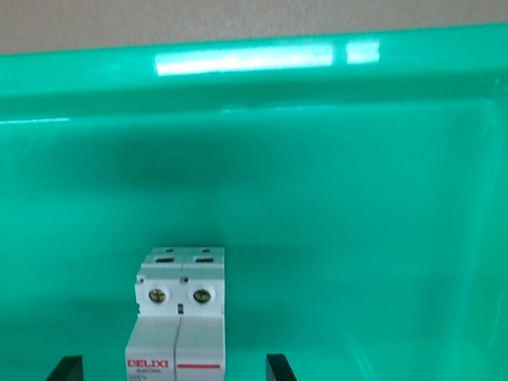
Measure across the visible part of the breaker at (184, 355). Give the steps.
Actual span: about 3.6 cm
Edges: (125, 355), (224, 355)
Apparent span = 224 - 125 = 99 px
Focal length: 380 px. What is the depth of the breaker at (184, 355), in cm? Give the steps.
Depth = focal length * actual span / apparent span = 380 * 3.6 / 99 = 13.8 cm
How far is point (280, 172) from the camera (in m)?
0.176
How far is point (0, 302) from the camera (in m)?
0.208
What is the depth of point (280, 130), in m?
0.170
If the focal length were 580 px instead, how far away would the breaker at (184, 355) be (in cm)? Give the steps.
Depth = focal length * actual span / apparent span = 580 * 3.6 / 99 = 21.1 cm
